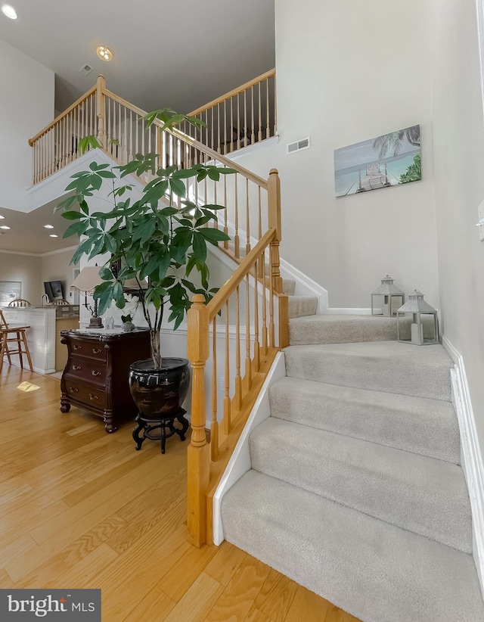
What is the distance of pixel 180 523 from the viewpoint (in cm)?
136

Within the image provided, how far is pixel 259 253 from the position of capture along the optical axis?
175cm

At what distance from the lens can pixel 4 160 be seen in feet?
14.3

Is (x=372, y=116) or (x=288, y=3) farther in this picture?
(x=288, y=3)

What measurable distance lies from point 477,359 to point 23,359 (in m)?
6.18

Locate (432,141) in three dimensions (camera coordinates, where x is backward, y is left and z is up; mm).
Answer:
(-2285, -1567, 1387)

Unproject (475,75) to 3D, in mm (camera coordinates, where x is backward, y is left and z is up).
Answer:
(-954, -799, 807)

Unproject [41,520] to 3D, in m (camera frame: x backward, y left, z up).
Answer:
(-1.38, 1.00, -1.04)

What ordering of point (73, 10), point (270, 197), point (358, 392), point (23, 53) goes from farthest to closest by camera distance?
1. point (23, 53)
2. point (73, 10)
3. point (270, 197)
4. point (358, 392)

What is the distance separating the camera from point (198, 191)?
375cm

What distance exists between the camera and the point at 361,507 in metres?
1.15

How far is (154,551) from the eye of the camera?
1.20 meters

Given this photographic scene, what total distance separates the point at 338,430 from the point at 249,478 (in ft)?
1.66

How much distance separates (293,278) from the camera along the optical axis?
3025mm

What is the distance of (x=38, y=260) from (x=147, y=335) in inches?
302

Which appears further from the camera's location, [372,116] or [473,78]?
[372,116]

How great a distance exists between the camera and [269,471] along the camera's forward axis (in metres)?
1.39

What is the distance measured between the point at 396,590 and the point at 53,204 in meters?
5.31

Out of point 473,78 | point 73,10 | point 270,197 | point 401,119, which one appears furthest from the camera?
point 73,10

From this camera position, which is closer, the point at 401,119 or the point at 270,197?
the point at 270,197

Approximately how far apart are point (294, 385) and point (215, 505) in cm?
73

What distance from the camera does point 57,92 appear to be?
18.4 feet

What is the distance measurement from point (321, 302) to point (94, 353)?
224 cm
